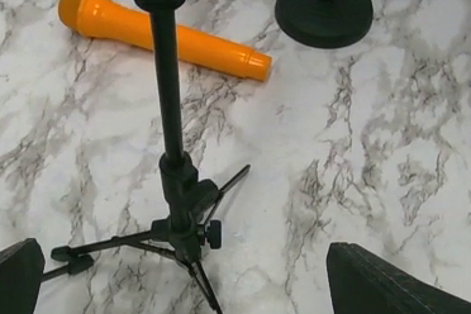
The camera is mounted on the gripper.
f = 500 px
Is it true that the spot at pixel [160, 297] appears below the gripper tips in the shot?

Yes.

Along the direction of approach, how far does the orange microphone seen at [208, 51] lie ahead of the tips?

Roughly 35.4 cm.

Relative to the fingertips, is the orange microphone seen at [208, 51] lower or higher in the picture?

Higher.

